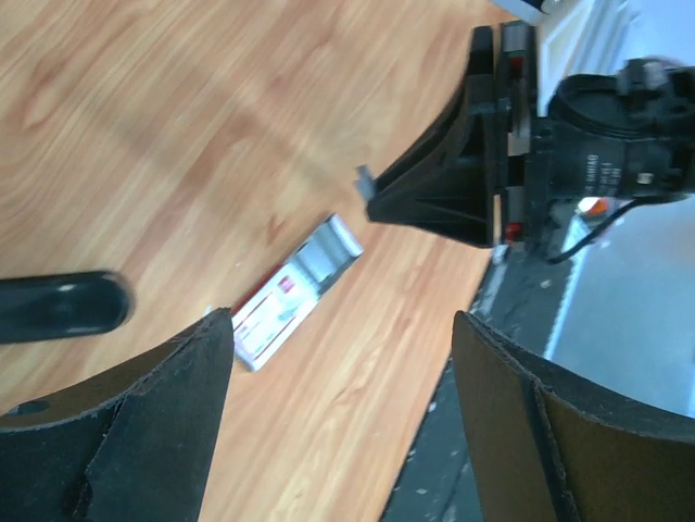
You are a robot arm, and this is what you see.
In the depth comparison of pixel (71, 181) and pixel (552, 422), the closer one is pixel (552, 422).
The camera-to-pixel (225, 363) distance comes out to 13.6 centimetres.
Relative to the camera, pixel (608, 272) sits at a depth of 57.8 centimetres.
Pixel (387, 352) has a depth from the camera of 39.1 centimetres.
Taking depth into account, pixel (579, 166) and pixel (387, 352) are 22.7 centimetres apart.
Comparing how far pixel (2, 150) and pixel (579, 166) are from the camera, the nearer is pixel (579, 166).
